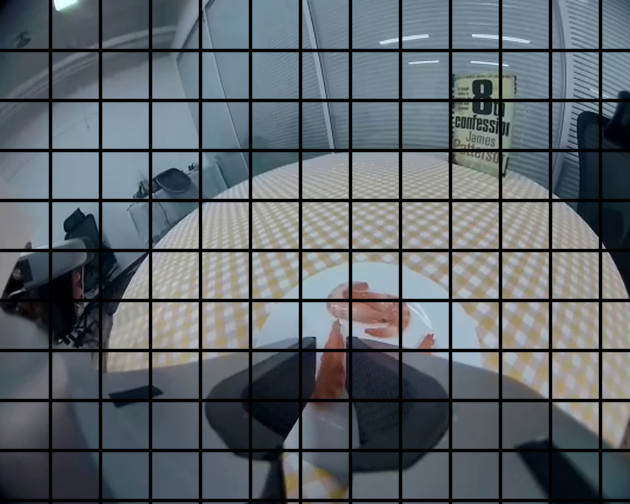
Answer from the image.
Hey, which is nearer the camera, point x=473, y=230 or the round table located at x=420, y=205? point x=473, y=230
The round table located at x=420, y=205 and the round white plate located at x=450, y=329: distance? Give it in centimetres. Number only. 20.7
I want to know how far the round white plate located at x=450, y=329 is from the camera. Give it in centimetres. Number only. 9.9
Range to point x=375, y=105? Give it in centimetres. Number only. 65.7
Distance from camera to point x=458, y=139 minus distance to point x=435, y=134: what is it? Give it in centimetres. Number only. -23.0
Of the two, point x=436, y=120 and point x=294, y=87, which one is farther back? point x=294, y=87
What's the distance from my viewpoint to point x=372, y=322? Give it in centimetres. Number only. 12.1
